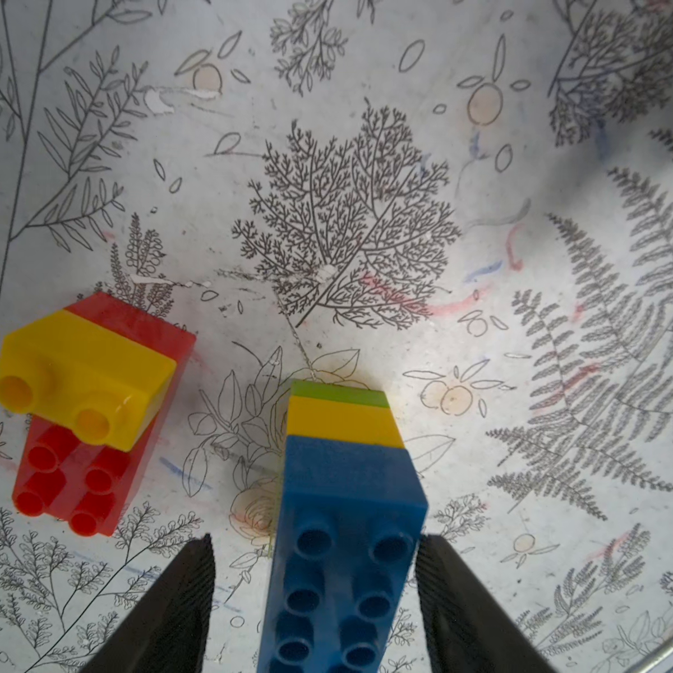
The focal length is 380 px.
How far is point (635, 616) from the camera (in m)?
0.159
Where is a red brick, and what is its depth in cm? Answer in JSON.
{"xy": [79, 483], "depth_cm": 11.2}
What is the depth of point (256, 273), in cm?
11.3
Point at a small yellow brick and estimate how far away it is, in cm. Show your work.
Location: (341, 423)
Edges: (288, 414), (397, 428)
Size in pixels = sqrt((397 - 288)**2 + (428 - 414)**2) = 110 px
Physical size ~ 3.0 cm
Depth = focal length * physical size / size in pixels = 380 * 3.0 / 110 = 10.4 cm
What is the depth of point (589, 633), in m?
0.162
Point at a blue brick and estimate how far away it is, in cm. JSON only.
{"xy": [347, 523], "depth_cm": 8.0}
